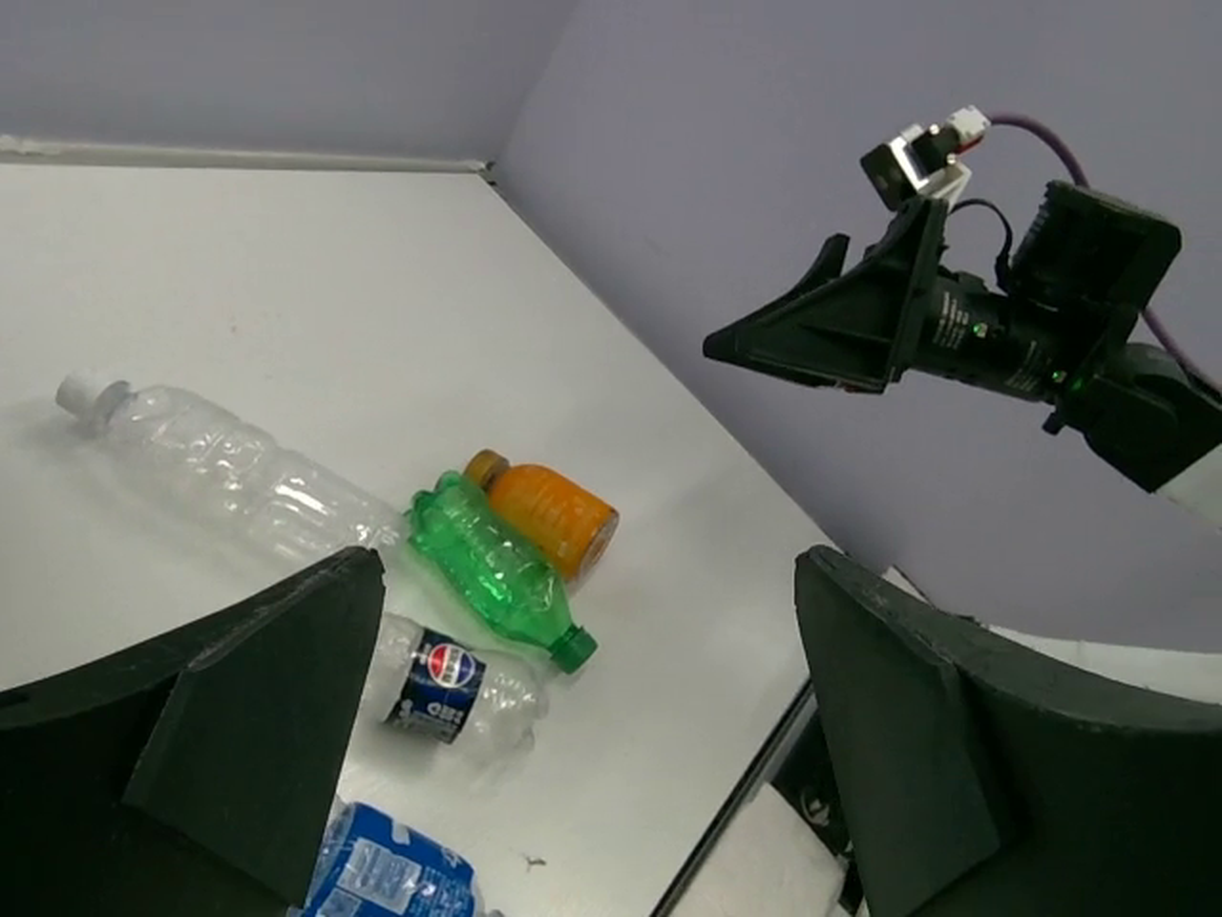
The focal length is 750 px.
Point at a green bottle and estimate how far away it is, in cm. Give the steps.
Location: (499, 572)
Endpoints: (423, 491), (582, 663)
Size in pixels = √((582 - 423)² + (663 - 491)²) = 234 px
Real size ≈ 15.8 cm
Depth = focal length × real size / size in pixels = 750 × 15.8 / 234 = 50.6 cm
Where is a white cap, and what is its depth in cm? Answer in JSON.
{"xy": [79, 392], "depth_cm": 43.7}
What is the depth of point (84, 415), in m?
0.443
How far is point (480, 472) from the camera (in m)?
0.564
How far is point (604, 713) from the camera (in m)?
0.529
